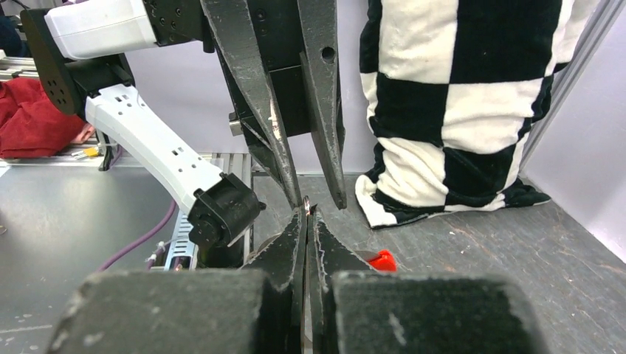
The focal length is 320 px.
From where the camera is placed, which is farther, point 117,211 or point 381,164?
point 381,164

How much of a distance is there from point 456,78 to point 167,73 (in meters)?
0.527

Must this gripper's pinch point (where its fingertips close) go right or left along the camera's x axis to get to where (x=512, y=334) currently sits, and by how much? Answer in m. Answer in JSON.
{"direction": "right", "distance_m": 0.020}

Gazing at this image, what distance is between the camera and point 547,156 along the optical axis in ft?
2.602

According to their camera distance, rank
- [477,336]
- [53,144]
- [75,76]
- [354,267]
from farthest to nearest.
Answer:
[53,144] → [75,76] → [354,267] → [477,336]

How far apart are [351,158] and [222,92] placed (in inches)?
13.22

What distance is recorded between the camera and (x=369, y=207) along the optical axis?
62.8 cm

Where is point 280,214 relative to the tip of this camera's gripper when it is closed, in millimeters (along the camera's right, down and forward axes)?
(-58, 52, 458)

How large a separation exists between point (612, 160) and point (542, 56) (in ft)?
1.160

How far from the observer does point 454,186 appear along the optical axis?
1.961 feet

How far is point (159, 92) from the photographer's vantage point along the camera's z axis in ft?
2.102

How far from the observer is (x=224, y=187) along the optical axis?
422 mm

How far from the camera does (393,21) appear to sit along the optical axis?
0.498m

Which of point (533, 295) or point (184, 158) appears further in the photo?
point (533, 295)

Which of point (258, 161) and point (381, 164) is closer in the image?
point (258, 161)

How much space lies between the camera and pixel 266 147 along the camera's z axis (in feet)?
0.667

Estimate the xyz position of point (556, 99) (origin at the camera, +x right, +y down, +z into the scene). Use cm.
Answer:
(58.1, -18.7, 75.0)

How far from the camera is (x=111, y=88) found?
0.412 m

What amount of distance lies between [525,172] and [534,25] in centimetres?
51.7

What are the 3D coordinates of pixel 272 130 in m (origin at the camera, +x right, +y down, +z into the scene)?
(-0.020, -0.024, 0.163)

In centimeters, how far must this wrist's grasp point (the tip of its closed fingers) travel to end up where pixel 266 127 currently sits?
4.9

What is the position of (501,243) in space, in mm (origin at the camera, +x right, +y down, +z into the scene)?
(367, 125, 611)

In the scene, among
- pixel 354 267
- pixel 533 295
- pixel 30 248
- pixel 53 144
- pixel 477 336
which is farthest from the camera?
pixel 53 144

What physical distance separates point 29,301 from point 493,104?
72.3cm

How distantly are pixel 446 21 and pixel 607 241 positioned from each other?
0.574m

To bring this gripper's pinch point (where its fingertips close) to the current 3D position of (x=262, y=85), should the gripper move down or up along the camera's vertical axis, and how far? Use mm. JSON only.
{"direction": "up", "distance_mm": 64}

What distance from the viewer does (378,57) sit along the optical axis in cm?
57.0
